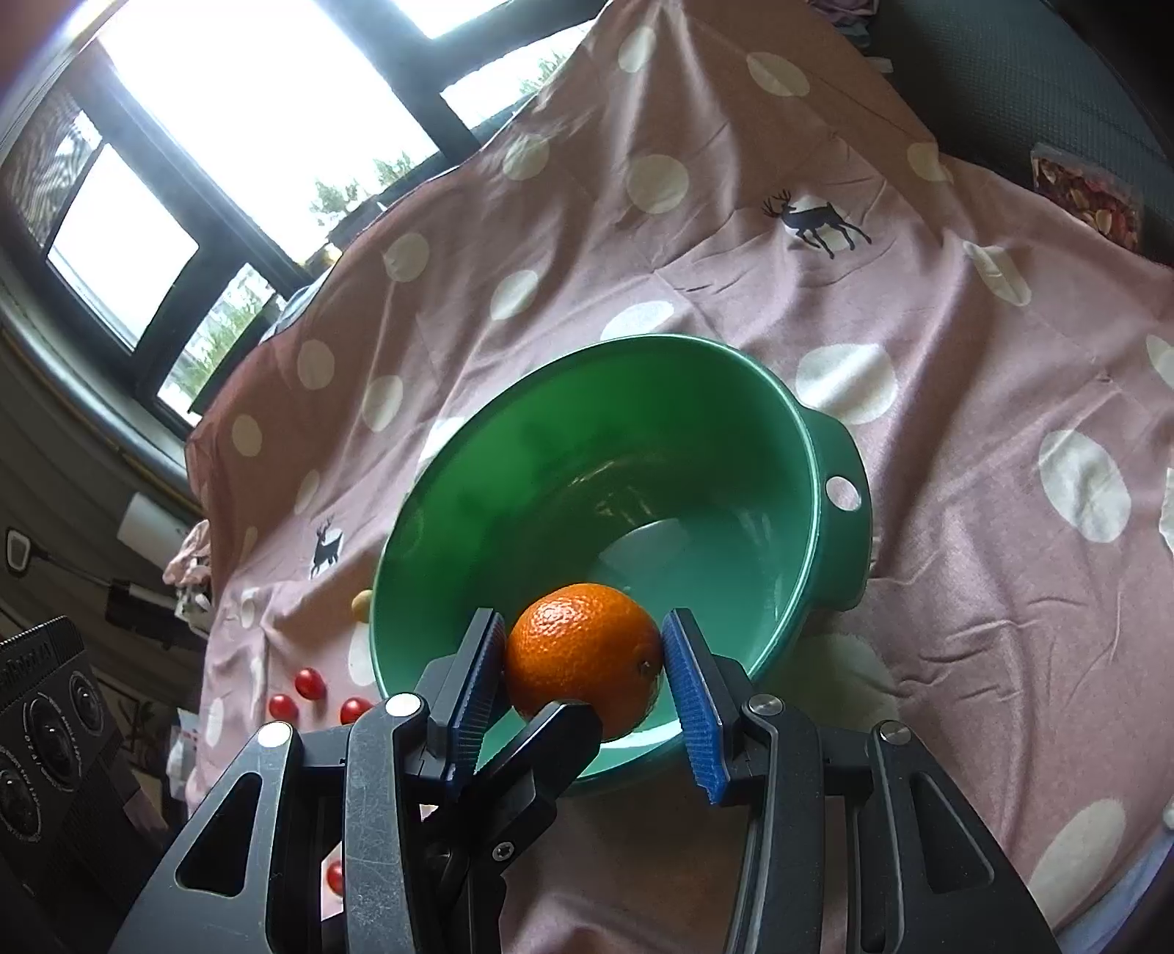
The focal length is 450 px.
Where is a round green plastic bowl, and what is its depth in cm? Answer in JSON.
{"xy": [658, 468], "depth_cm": 24.5}
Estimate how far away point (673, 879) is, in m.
0.131
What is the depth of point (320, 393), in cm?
54.1
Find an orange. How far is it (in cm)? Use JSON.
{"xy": [585, 643], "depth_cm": 10.4}
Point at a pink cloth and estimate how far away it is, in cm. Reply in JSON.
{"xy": [552, 246], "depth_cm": 43.3}
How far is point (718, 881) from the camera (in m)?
0.122
